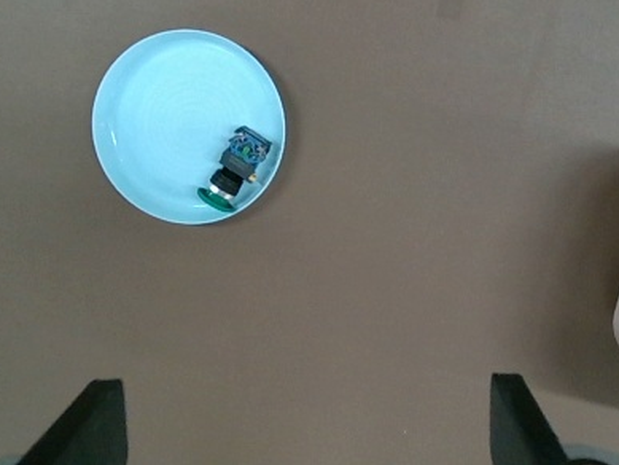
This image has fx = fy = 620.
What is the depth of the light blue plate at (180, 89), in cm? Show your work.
Actual span ≈ 18.3 cm
Edge pixels: (189, 31), (189, 223)
Span in pixels = 223 - 31 = 192 px
Depth = focal length * actual span / span in pixels = 620 * 18.3 / 192 = 59.1 cm
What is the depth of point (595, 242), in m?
0.602
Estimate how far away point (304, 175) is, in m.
0.603
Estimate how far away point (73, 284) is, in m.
0.623
